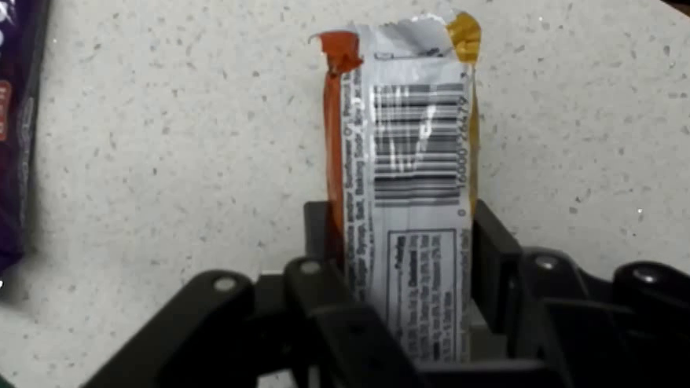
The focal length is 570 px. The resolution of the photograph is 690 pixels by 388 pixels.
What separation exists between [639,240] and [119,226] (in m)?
0.200

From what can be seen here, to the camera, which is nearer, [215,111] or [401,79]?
[401,79]

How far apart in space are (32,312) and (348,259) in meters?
0.155

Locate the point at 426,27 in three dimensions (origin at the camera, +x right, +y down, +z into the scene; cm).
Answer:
(2.0, -4.2, 14.5)

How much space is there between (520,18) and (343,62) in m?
0.098

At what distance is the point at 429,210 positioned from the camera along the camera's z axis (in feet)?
0.491

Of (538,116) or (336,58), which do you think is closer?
(336,58)

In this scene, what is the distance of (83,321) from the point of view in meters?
0.230

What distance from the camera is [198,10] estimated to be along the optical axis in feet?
0.689

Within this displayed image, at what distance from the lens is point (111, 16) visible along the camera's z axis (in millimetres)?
210

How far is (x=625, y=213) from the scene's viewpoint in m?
0.225

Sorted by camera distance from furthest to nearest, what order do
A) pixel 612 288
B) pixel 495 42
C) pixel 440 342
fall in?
pixel 495 42 > pixel 440 342 > pixel 612 288

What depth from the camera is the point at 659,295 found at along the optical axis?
121mm

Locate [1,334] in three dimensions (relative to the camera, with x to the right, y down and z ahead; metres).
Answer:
(-0.144, 0.059, 0.231)

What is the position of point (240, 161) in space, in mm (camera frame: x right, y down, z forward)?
(-41, -13, 220)

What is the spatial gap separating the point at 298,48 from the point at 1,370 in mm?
183

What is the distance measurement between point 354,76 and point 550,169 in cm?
10.9

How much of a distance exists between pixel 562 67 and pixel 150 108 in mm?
155

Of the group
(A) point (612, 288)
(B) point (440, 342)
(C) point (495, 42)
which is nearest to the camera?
(A) point (612, 288)

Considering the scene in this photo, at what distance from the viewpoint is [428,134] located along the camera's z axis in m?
0.147

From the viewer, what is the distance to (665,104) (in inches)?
8.61

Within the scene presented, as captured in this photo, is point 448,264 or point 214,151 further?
point 214,151

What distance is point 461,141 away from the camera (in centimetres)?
14.8
